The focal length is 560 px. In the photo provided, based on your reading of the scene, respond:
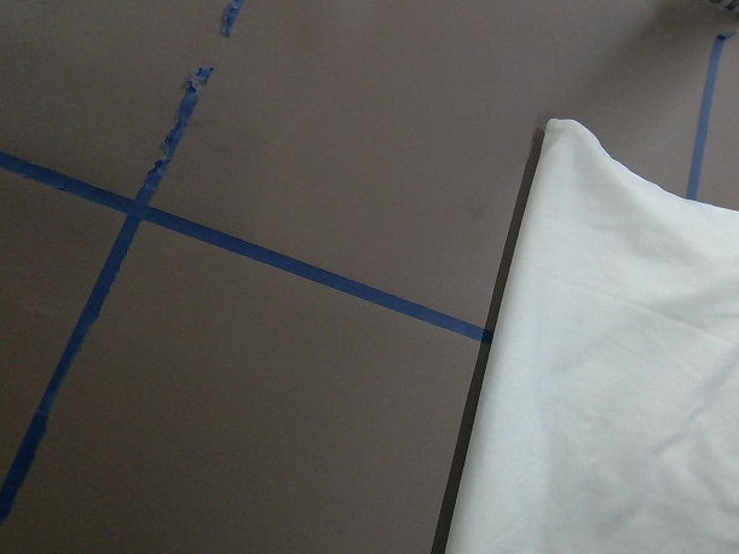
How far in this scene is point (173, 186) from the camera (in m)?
0.377

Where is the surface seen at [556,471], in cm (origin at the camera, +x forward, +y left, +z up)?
(38.9, -13.1, -13.5)

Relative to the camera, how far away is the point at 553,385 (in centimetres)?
40.3

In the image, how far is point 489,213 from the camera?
42.3 cm

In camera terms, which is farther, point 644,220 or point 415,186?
point 644,220

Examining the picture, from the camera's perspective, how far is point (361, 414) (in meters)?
0.371

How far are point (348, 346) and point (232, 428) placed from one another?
0.090 m

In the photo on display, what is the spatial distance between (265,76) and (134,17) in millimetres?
98

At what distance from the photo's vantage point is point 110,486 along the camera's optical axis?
0.331m

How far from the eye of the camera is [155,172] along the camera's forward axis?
37.7 cm

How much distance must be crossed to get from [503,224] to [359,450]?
7.70 inches

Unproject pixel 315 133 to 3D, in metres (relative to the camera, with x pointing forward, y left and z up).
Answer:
(0.407, 0.039, 0.103)

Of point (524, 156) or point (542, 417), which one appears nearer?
point (542, 417)

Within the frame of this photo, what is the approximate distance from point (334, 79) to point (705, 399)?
14.67 inches

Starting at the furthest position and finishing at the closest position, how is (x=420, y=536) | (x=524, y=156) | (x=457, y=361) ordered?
(x=524, y=156) → (x=457, y=361) → (x=420, y=536)

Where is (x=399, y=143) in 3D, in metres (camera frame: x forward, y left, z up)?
(0.419, -0.023, 0.100)

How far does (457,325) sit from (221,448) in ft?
0.580

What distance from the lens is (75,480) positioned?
32.8 centimetres

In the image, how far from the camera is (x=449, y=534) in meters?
0.367

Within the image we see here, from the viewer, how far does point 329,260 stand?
389 mm

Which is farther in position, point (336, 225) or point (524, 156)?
point (524, 156)

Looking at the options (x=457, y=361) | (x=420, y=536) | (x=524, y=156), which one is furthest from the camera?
(x=524, y=156)

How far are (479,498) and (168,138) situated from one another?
1.048 ft
